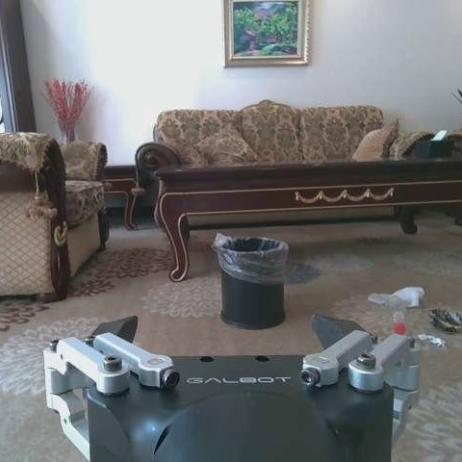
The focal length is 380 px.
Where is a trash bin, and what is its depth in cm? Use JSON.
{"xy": [253, 262], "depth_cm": 119.4}
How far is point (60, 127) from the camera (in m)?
3.383
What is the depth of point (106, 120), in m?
3.573
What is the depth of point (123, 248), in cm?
239.7
